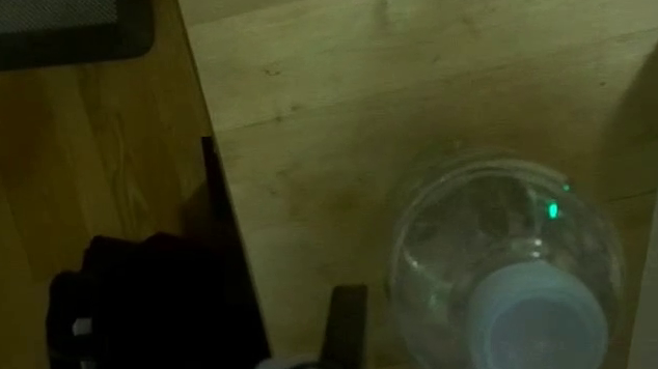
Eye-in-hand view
Which one is deeper in the image, point (290, 119) or point (360, 325)? Point (290, 119).
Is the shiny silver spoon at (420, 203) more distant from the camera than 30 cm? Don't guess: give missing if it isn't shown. missing
Can you measure point (191, 171) to the cap at (541, 339)? (in cm)
Don't guess: give missing if it isn't shown. Roughly 114.7 cm.
Which one's nearer, point (87, 208) or point (359, 173)? Point (359, 173).
